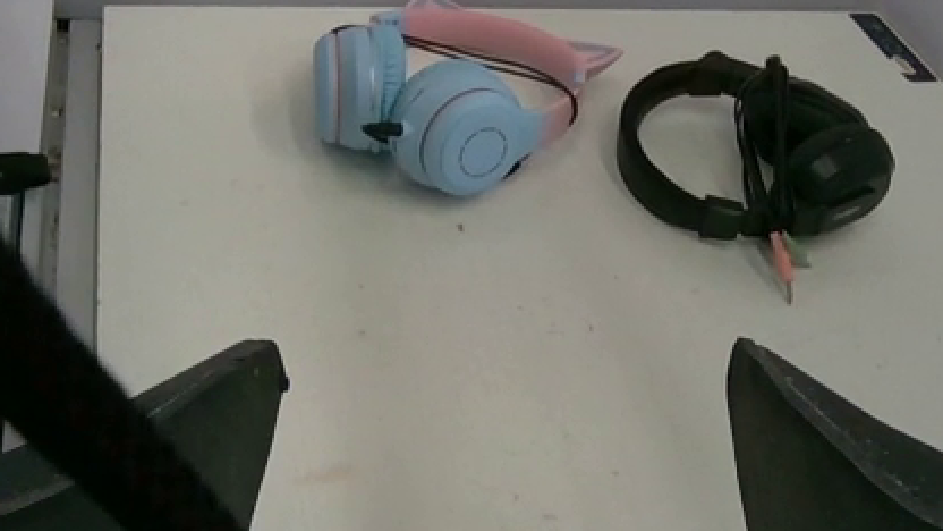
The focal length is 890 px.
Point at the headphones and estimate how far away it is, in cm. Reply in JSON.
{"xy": [454, 128], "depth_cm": 51.8}
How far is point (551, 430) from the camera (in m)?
0.469
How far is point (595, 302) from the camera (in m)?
0.536
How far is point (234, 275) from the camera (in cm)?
49.6
